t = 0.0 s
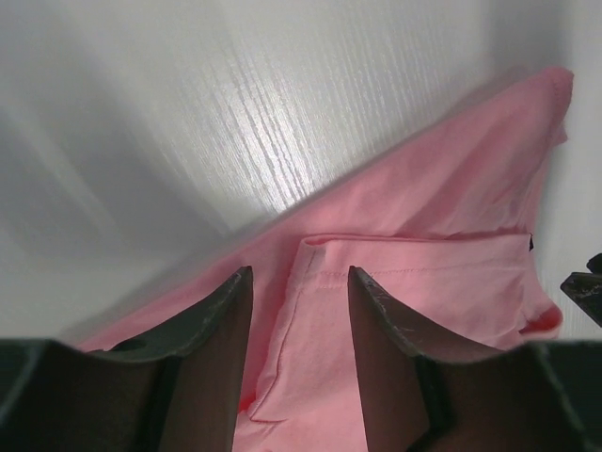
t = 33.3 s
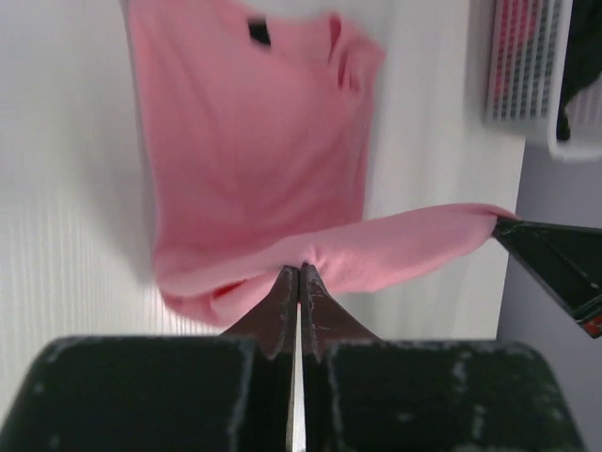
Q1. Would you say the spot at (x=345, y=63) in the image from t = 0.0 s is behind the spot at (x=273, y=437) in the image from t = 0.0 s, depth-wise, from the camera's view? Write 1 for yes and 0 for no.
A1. 0

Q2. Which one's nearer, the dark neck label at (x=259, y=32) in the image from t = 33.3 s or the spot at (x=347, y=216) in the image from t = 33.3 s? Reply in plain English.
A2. Going with the dark neck label at (x=259, y=32) in the image from t = 33.3 s.

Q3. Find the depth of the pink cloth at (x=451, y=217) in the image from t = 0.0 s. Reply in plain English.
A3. Close to 18.6 centimetres.

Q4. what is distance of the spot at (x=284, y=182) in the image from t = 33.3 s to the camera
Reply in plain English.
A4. That's 32.4 centimetres.

